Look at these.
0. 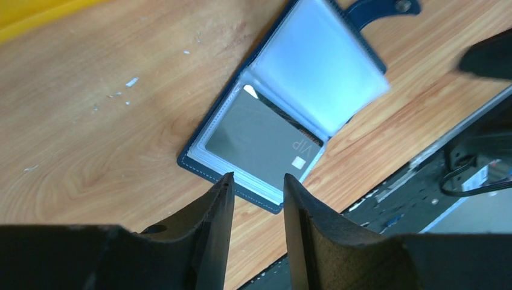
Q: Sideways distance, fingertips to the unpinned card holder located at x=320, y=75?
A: Close to 44 mm right.
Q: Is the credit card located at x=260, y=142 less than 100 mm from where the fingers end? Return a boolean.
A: True
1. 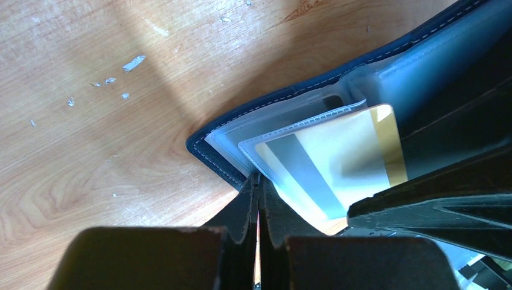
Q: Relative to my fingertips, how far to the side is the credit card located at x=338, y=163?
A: I'd say 35 mm right.
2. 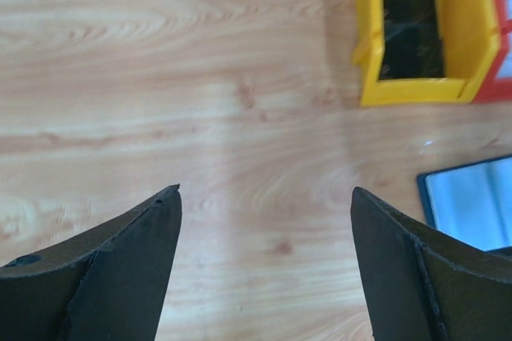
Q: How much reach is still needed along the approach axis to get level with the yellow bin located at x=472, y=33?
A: 230 mm from the fingertips.
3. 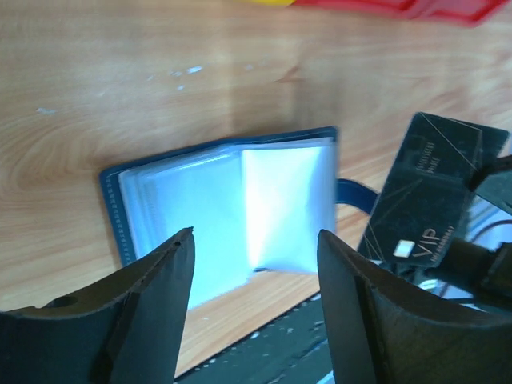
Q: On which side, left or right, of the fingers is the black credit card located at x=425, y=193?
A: My answer: right.
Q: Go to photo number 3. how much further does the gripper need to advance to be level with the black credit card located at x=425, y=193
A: Close to 33 mm.
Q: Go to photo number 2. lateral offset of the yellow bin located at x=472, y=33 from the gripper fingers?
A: Probably 203 mm right.
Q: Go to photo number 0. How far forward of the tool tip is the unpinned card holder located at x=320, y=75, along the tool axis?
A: Around 77 mm to go.
